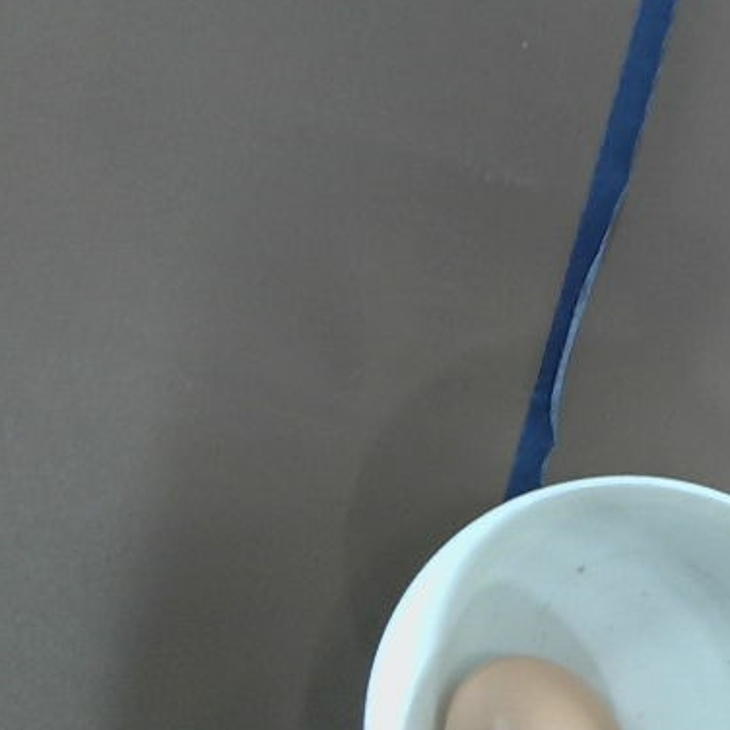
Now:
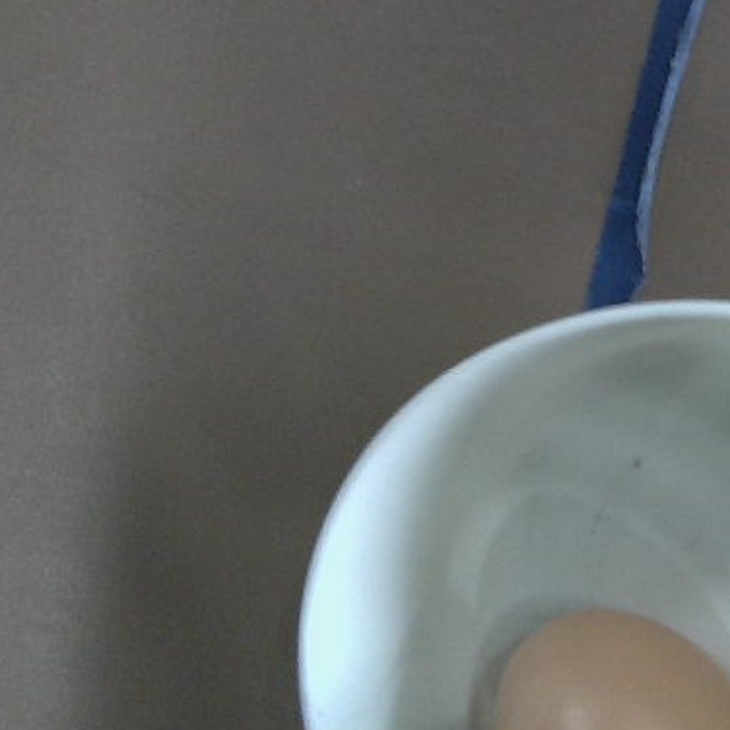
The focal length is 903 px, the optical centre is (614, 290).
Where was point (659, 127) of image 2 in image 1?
[565, 349]
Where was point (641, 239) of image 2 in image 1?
[552, 421]
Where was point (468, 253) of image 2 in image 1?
[433, 428]
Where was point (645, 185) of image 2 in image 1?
[556, 386]
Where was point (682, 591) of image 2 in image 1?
[576, 660]
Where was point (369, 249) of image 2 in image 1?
[362, 423]
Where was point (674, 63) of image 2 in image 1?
[576, 309]
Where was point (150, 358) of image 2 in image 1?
[187, 499]
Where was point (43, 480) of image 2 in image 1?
[90, 592]
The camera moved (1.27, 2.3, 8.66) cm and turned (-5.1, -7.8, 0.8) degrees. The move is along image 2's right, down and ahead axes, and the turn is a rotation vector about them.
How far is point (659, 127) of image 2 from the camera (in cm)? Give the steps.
Match in image 1: (565, 349)
Lens distortion: small
With the camera's turn undone = (565, 349) rotated by (5.1, 7.8, -0.8) degrees = (688, 268)
Parallax in y = 268 - 127 = 141 px
Pixels from centre = 268 - 290 = -22 px
Depth = (focal length * move down - pixels from centre * move ahead) / parallax = (903 * 2.3 - (-22) * 8.66) / 141 = (2076.9 - (-190.52)) / 141 = 2267.42 / 141 = 16.1 cm
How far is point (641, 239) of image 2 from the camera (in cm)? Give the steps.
Match in image 1: (552, 421)
Lens distortion: small
With the camera's turn undone = (552, 421) rotated by (5.1, 7.8, -0.8) degrees = (676, 340)
Parallax in y = 340 - 239 = 101 px
Pixels from centre = 340 - 290 = 50 px
Depth = (focal length * move down - pixels from centre * move ahead) / parallax = (903 * 2.3 - 50 * 8.66) / 101 = (2076.9 - 433) / 101 = 1643.9 / 101 = 16.3 cm
